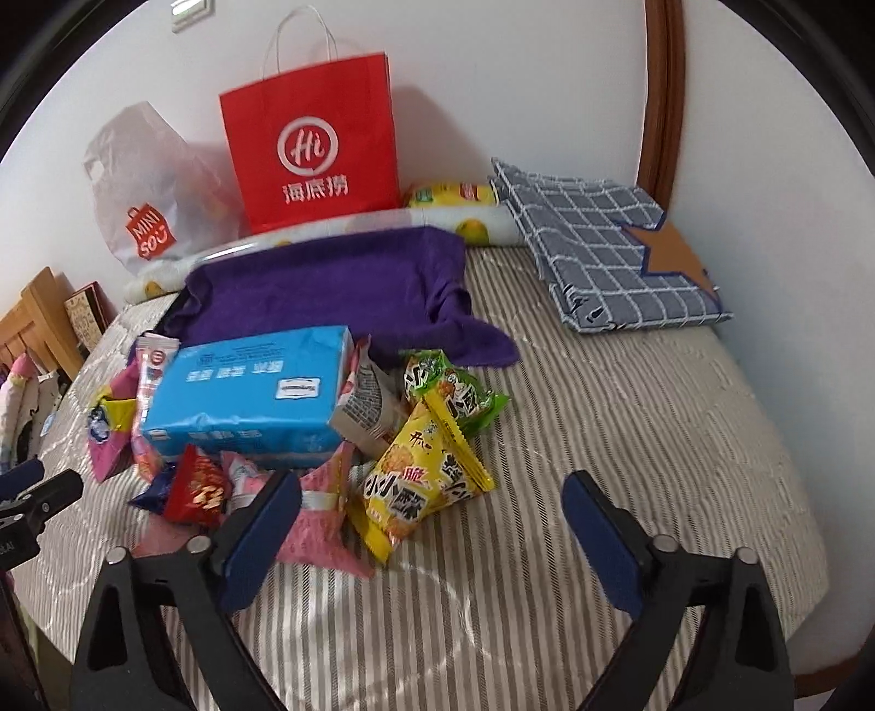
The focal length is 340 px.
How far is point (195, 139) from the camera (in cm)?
36.0
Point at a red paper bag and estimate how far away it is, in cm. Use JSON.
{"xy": [311, 134], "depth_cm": 32.6}
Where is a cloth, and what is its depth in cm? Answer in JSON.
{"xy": [393, 285], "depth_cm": 34.9}
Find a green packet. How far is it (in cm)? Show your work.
Pixel: (472, 403)
Edges: (406, 363), (492, 421)
Size in the image = √((492 − 406)² + (421 − 363)²) = 104 px
Actual size ≈ 6.9 cm
Depth = focal length × actual size ÷ size in the image = 340 × 6.9 ÷ 104 = 22.6 cm
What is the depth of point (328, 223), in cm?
38.6
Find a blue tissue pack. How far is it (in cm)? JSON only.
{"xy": [260, 398], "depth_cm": 18.1}
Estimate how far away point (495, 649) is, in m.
0.135
